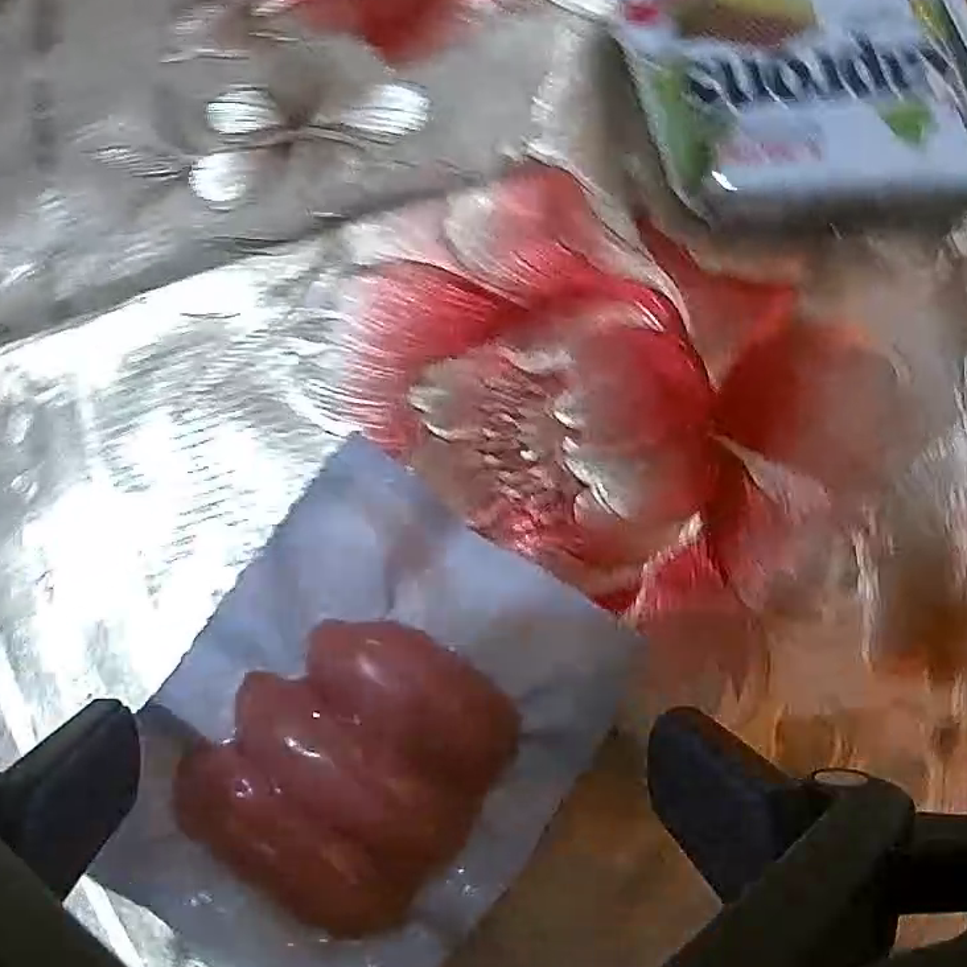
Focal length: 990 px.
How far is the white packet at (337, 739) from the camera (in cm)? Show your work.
Real span ≈ 6.7 cm
Endpoints: (198, 638), (520, 872)
Span in pixels = √((520 − 198)² + (872 − 638)²) = 398 px
Distance = focal length × real span ÷ span in pixels = 990 × 6.7 ÷ 398 = 16.7 cm
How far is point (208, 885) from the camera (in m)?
0.15
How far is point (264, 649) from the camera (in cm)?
15.9
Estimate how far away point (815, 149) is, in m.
0.17
